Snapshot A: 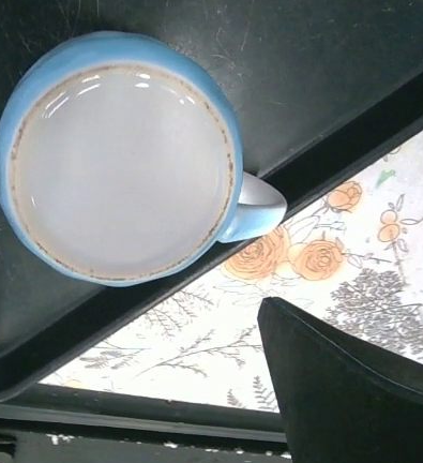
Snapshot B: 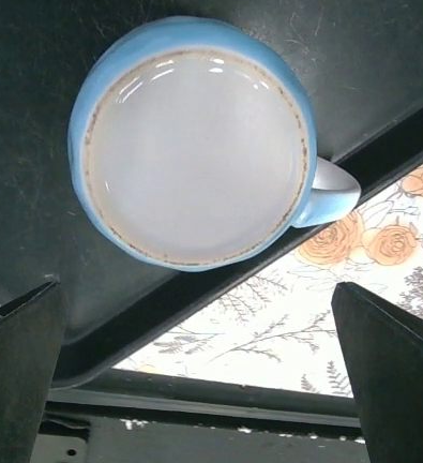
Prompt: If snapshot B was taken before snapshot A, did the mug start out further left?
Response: No.

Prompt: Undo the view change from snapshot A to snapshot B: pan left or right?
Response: Right.

